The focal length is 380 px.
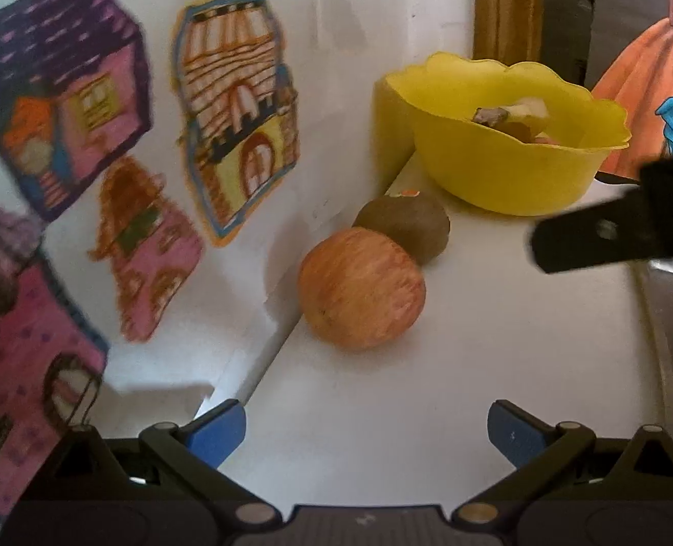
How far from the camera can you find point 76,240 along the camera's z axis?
9.0 centimetres

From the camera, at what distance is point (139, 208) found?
11.1cm

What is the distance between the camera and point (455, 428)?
0.551 feet

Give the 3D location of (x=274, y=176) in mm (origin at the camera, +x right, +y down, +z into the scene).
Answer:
(-31, -48, 183)

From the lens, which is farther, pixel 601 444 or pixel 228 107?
pixel 228 107

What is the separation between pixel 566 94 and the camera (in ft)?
1.02

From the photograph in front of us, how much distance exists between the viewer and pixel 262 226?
0.18 meters

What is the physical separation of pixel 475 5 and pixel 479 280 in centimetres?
31.3

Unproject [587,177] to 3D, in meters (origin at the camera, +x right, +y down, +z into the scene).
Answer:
(0.194, -0.081, 0.244)

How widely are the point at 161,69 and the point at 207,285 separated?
0.283ft

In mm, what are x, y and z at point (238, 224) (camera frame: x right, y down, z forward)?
(-43, -22, 163)

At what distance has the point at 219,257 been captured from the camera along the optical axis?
0.507ft

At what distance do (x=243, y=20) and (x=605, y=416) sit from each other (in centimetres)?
26.5

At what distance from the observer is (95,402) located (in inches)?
3.87

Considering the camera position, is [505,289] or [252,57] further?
[505,289]

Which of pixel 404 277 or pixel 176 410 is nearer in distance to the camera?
pixel 176 410

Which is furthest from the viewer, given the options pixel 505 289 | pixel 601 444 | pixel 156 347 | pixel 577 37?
pixel 577 37

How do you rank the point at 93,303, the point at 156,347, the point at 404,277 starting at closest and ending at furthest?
the point at 93,303 → the point at 156,347 → the point at 404,277

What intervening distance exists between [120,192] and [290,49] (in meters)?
0.12

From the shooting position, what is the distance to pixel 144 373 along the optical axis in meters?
0.12

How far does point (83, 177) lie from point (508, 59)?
0.42m

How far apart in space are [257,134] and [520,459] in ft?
0.55

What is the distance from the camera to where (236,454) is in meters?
0.17
